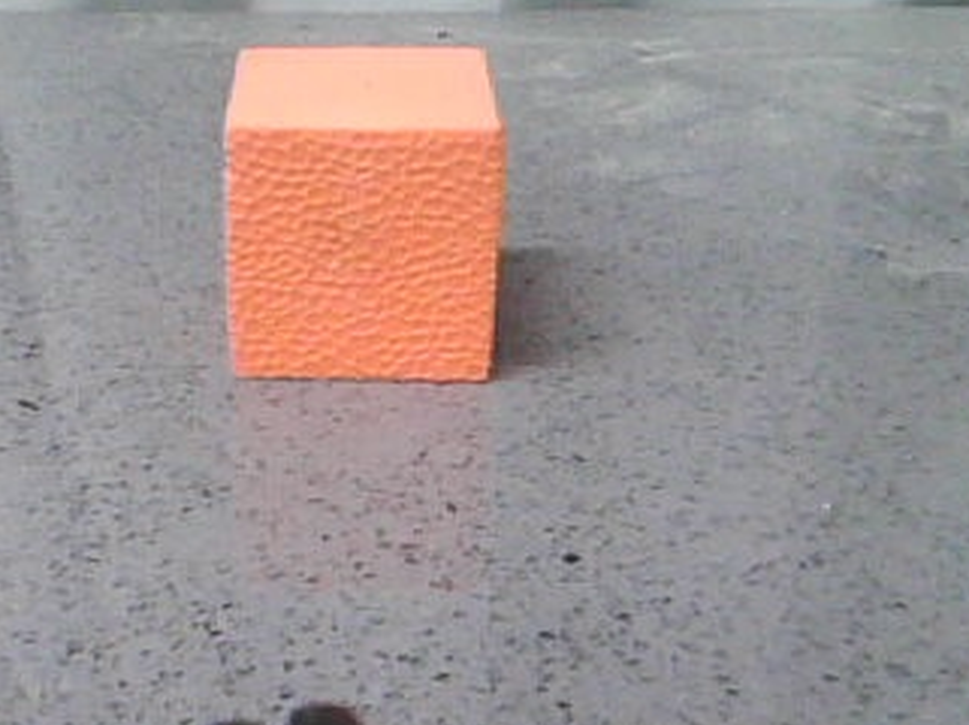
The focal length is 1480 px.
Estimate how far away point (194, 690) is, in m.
0.242
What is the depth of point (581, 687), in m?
0.242
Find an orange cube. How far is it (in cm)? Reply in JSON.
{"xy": [366, 212], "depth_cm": 31.9}
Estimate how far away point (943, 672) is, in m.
0.244
